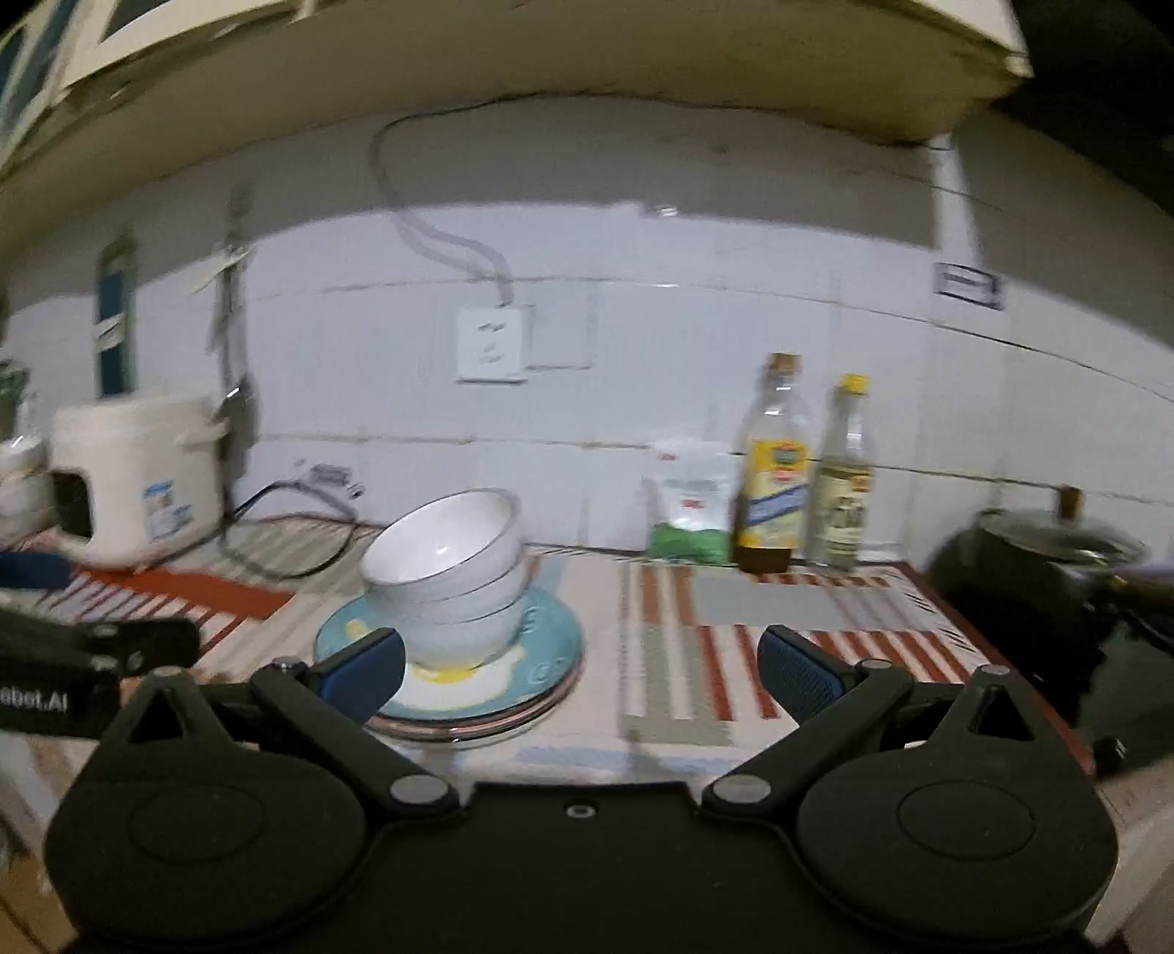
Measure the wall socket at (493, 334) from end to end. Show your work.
Real size ≈ 9.2 cm
Edge pixels: (493, 307), (493, 381)
Size in the image = 381 - 307 = 74 px
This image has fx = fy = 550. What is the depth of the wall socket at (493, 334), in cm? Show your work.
Depth = focal length × real size / size in the image = 550 × 9.2 / 74 = 68.4 cm
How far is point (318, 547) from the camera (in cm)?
64.7
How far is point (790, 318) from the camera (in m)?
0.610
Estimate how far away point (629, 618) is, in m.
0.522
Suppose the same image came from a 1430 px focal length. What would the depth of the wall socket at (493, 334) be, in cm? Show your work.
Depth = focal length × real size / size in the image = 1430 × 9.2 / 74 = 177.8 cm
